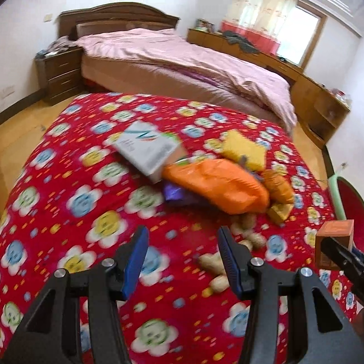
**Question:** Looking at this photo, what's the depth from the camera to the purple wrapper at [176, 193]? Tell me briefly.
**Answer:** Close to 188 millimetres.

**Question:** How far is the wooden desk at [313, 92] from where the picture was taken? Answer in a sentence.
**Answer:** It's roughly 1889 millimetres from the lens.

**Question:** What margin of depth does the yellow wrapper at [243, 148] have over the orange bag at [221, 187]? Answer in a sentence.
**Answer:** It's 102 millimetres farther away.

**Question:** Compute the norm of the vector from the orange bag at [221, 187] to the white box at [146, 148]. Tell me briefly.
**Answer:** roughly 98 millimetres

